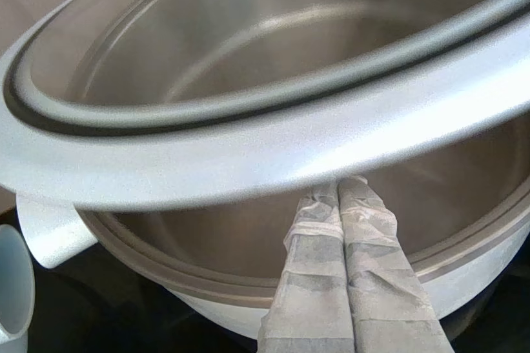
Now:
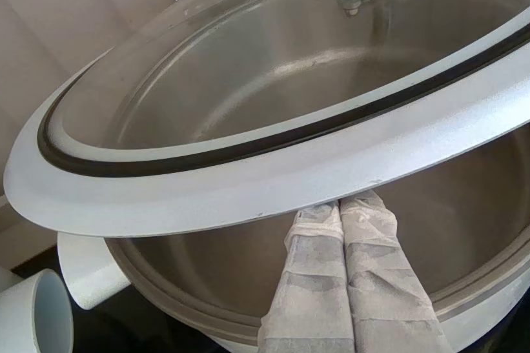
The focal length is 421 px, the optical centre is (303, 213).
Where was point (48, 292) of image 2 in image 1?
[5, 249]
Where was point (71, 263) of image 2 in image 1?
[31, 218]
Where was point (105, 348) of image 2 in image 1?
[72, 311]
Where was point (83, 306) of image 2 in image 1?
[45, 265]
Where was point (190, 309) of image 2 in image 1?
[158, 265]
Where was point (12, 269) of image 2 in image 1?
out of view
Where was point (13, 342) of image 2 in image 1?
out of view
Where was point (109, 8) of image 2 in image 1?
out of view
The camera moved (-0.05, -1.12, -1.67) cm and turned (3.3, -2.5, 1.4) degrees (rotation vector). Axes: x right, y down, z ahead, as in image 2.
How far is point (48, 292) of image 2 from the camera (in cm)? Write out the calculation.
In image 1: (5, 249)
Lens distortion: too large to triangulate
Depth by eye ≈ 28.5 cm
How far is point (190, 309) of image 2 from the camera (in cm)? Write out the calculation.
In image 1: (158, 265)
Lens distortion: small
Without the rotation = (158, 265) rotated by (-3.3, 2.5, -1.4) degrees = (179, 292)
Shift in y = 292 - 309 = -17 px
Pixels from centre = 292 - 213 = 79 px
Depth = (focal length * move down - pixels from centre * move ahead) / shift = (421 * (-1.12) - 79 * (-1.67)) / (-17) = (-471.52 - (-131.93)) / (-17) = -339.59 / (-17) = 20.0 cm
